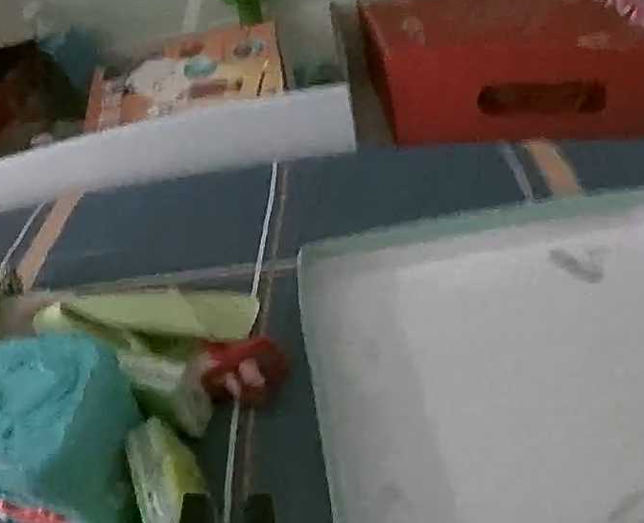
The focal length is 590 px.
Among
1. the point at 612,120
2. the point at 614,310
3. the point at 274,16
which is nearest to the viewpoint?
the point at 614,310

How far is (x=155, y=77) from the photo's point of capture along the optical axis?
25.85 inches

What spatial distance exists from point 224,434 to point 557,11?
0.653m

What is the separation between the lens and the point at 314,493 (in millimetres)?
274

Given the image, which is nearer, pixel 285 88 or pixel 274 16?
pixel 285 88

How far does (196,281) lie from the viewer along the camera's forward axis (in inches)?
16.16

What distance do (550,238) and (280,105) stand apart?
0.922 feet

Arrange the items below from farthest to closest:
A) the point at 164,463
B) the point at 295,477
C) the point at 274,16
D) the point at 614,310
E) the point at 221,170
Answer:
1. the point at 274,16
2. the point at 221,170
3. the point at 614,310
4. the point at 295,477
5. the point at 164,463

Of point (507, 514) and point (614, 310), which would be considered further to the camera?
point (614, 310)

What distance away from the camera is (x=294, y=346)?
0.351m

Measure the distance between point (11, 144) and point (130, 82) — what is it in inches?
6.28

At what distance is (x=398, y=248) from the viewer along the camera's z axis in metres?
0.380

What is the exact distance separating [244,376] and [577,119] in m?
0.481

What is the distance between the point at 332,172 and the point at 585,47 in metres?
0.328

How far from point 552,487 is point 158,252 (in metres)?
0.326

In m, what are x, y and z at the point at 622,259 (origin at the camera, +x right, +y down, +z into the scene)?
(0.206, -0.008, 0.368)

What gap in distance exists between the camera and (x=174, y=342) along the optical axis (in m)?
0.327

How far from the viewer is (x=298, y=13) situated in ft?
2.573

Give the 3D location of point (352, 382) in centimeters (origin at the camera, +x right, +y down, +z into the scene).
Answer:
(1.8, 6.6, 32.2)

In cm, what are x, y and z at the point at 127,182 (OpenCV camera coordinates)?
(-19.7, -8.5, 58.1)

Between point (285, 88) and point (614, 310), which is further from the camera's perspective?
point (285, 88)

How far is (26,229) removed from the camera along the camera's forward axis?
512 millimetres

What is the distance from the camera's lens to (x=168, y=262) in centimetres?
43.4
